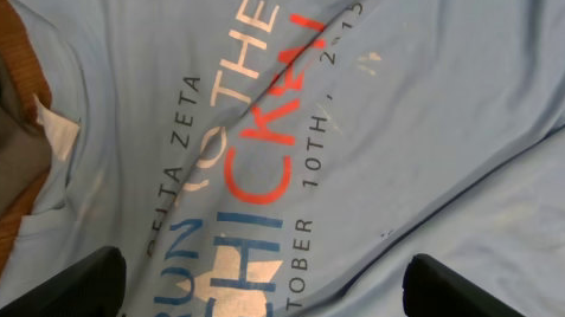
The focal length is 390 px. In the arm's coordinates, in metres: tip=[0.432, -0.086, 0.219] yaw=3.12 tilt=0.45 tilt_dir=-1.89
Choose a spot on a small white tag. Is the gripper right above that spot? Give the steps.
Small white tag: pixel (62, 130)
Going straight down, the gripper lands at: (227, 166)
Gap right in the picture ≈ -0.127 m
Gap up in the picture ≈ 0.028 m
Picture right, in the arm's axes = (cos(yaw), sin(yaw)) = (cos(3.12), sin(3.12)) = (-1.000, 0.022)
Picture up, in the arm's axes = (-sin(yaw), cos(yaw)) = (-0.022, -1.000)
Move = gap right × picture right + gap up × picture up = -0.127 × (-1.000, 0.022) + 0.028 × (-0.022, -1.000) = (0.126, -0.031) m
Target = tip + move = (0.432, -0.086) + (0.126, -0.031) = (0.558, -0.117) m
Length of the move = √(0.126² + (-0.031)²) = 0.130 m
Lined up (within 0.02 m)? 0.130 ≥ 0.02, so no
